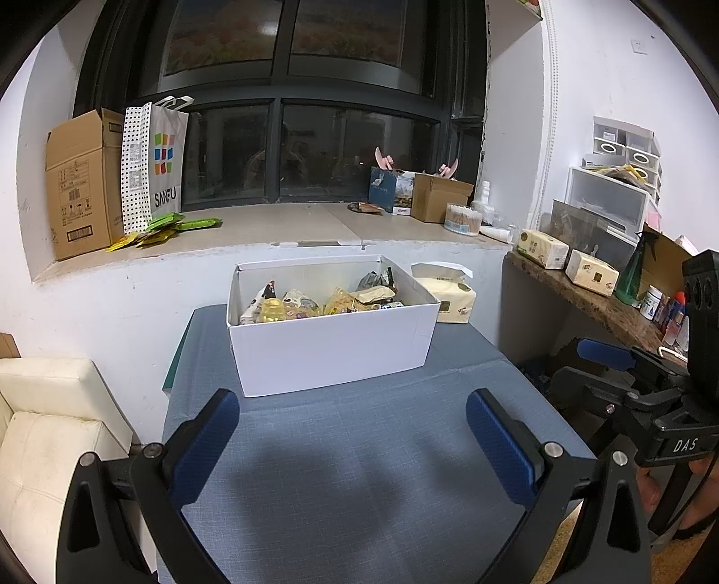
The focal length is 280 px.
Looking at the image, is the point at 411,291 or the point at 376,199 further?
the point at 376,199

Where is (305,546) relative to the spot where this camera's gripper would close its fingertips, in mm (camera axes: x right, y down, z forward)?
(-47, 192, 60)

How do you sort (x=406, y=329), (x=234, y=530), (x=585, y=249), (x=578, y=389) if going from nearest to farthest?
1. (x=578, y=389)
2. (x=234, y=530)
3. (x=406, y=329)
4. (x=585, y=249)

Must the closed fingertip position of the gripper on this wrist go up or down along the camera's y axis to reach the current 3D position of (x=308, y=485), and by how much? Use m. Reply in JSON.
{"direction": "down", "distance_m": 0.155}

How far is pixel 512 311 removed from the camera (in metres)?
0.890

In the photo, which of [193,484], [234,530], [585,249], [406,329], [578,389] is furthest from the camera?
[585,249]

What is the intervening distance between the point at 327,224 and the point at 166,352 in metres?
0.534

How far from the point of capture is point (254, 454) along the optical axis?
27.8cm

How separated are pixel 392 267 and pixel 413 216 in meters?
0.470

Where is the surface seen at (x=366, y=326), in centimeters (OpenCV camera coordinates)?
(1.5, 2.0, 35.7)

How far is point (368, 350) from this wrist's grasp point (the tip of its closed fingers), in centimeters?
25.0

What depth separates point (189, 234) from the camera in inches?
23.09

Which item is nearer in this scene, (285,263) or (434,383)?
(434,383)

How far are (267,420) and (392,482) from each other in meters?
0.175

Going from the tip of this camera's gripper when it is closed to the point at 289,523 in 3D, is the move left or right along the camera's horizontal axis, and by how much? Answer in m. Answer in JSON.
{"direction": "left", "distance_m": 0.066}

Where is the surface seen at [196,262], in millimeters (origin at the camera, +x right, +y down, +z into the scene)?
(-327, -101, 498)

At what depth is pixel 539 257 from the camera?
64.1 centimetres

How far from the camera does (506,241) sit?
759mm

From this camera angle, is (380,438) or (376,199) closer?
(380,438)

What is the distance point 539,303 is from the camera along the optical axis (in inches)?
36.90

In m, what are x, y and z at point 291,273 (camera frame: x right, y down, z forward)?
(-0.117, -0.069, 0.498)

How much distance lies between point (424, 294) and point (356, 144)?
85.9 cm

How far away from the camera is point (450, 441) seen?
0.316 m

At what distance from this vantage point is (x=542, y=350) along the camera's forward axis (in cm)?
114.1

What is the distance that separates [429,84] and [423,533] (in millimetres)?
1427

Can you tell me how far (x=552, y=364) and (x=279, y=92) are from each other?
5.762ft

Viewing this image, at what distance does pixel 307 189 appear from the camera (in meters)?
1.021
